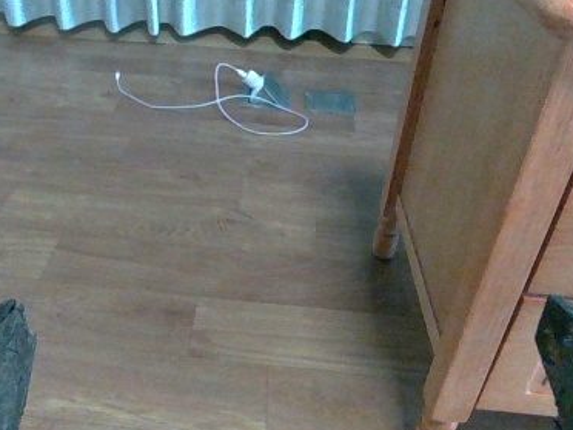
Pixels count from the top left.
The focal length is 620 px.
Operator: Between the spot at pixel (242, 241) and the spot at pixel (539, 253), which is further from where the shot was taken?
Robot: The spot at pixel (242, 241).
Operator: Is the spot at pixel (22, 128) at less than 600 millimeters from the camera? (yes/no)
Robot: No.
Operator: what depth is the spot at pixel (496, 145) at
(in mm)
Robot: 527 millimeters.
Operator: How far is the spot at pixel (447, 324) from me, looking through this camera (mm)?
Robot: 606 millimeters.
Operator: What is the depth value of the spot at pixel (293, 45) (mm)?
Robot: 1788 millimeters.
